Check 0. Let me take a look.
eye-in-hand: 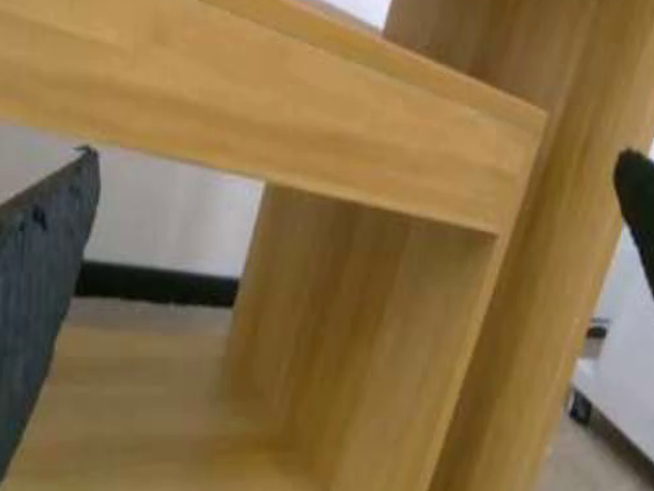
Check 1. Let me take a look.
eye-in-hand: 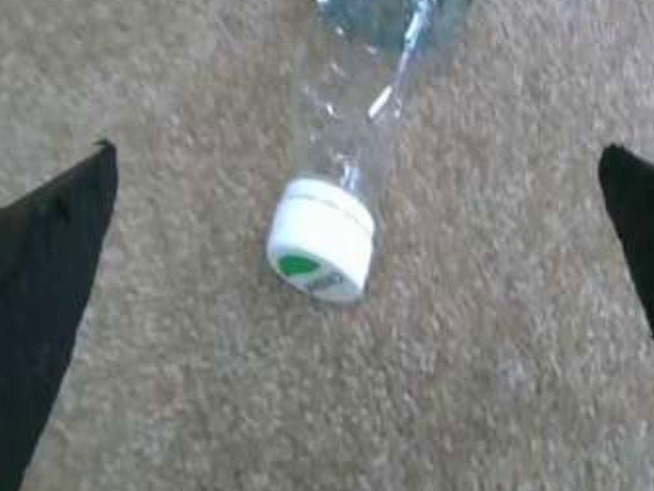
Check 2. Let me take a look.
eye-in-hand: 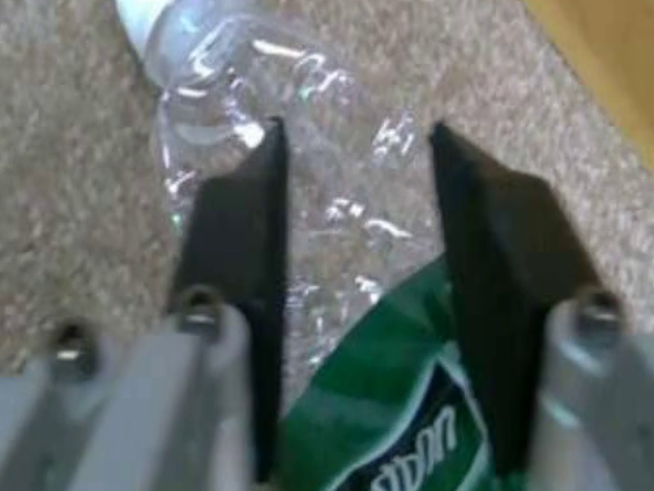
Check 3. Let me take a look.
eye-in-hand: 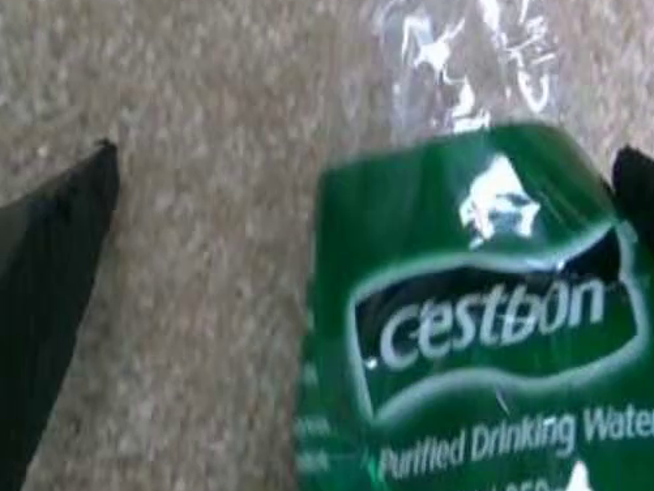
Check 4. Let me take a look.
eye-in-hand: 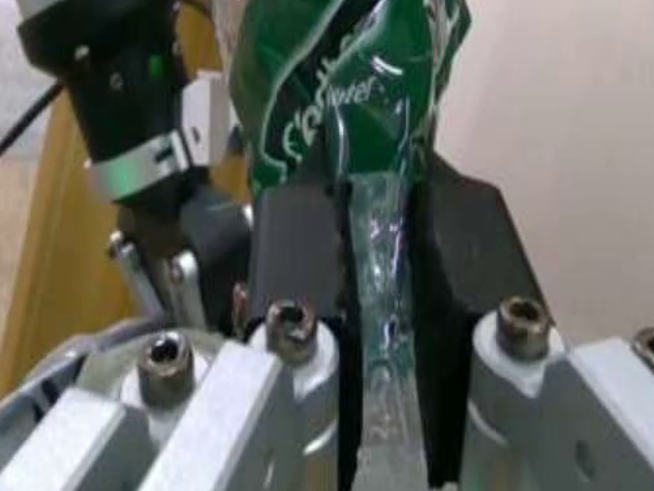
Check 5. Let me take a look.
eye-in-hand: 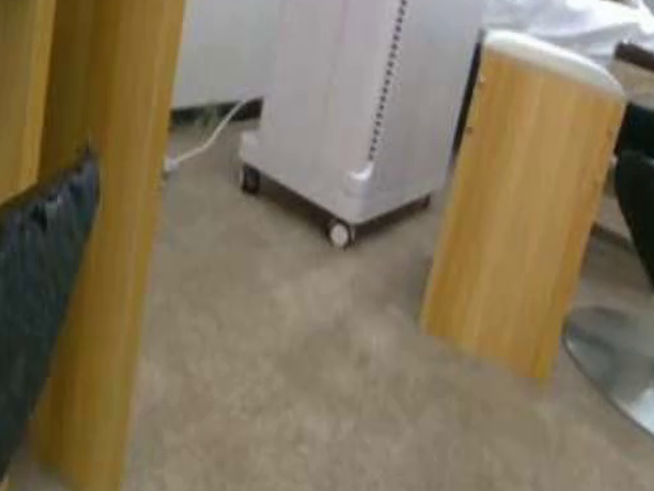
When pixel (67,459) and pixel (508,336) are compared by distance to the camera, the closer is pixel (67,459).
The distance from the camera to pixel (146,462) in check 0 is 57.0 centimeters.
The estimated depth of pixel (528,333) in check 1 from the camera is 21.9 centimeters.
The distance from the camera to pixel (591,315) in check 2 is 8.0 centimeters.
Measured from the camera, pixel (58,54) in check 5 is 44.9 centimeters away.
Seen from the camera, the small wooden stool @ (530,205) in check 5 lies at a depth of 91.7 centimeters.
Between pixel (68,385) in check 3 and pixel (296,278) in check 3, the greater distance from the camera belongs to pixel (296,278) in check 3.
